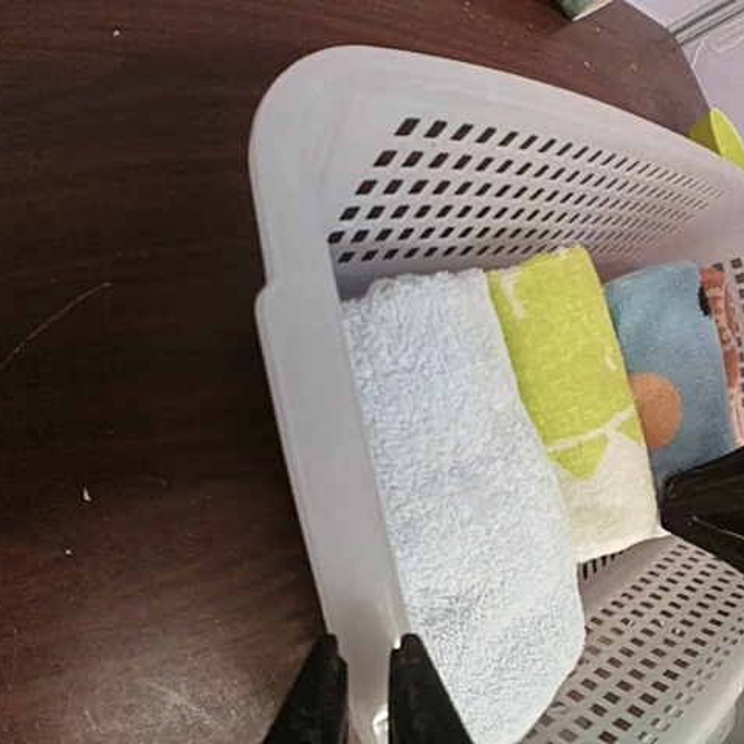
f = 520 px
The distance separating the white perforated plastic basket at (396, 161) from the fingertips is 5.2 in.
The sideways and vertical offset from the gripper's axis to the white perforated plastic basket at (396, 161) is 0.3 in to the right and 3.5 in up.
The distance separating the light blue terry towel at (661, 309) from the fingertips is 8.1 in.
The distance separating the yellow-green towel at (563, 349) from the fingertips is 5.6 in.
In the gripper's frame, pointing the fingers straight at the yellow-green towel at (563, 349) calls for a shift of 3.0 in to the right and 0.8 in up.
